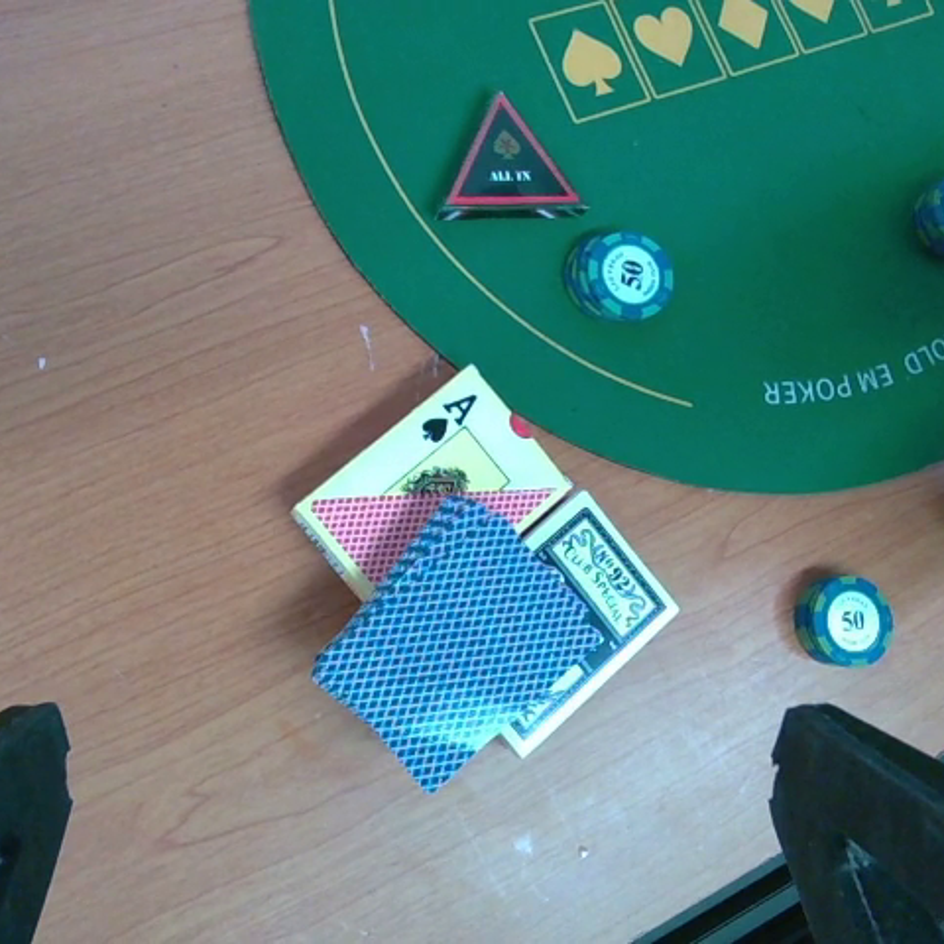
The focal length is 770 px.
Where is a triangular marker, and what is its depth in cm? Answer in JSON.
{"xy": [508, 177], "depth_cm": 33.6}
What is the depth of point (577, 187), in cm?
35.3
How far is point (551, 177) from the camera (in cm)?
34.0
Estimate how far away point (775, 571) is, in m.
0.347
